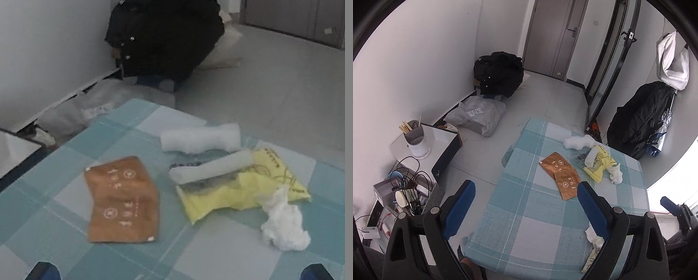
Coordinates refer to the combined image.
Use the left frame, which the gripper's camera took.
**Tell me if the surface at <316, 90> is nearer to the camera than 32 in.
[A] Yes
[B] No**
[B] No

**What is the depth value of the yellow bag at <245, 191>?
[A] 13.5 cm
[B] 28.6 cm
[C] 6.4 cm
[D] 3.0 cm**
[B] 28.6 cm

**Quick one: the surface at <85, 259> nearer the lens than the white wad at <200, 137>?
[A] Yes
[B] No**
[A] Yes

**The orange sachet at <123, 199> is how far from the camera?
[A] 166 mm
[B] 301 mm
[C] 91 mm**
[B] 301 mm

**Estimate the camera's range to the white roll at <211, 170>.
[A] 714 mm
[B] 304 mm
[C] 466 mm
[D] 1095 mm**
[B] 304 mm

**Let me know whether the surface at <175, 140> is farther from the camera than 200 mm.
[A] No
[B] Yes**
[B] Yes

